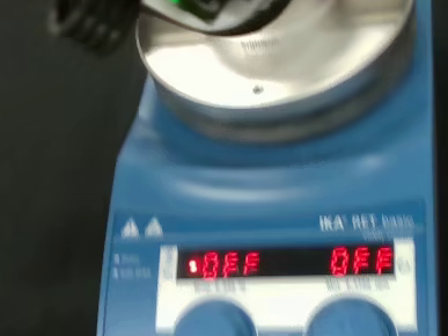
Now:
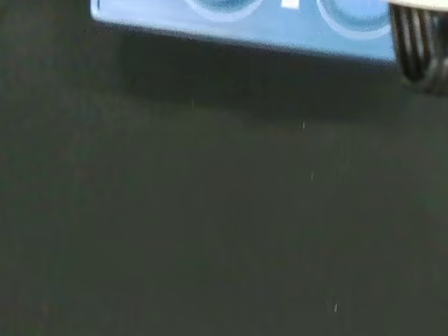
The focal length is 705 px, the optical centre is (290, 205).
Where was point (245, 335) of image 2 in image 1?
out of view
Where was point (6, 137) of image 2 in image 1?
out of view
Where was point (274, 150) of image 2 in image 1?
out of view
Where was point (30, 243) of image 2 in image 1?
out of view
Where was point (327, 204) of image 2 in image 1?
out of view
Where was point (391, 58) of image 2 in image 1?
out of view
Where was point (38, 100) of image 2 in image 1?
out of view
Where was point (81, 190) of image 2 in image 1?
out of view
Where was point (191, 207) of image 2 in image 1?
out of view
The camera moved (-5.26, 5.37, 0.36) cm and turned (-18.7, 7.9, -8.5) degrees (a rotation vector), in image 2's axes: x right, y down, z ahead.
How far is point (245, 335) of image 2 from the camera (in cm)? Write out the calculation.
Match in image 1: out of view, so can't triangulate
Depth ~ 31.3 cm
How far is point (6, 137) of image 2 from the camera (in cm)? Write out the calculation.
Match in image 1: out of view, so can't triangulate
Depth ~ 33.6 cm
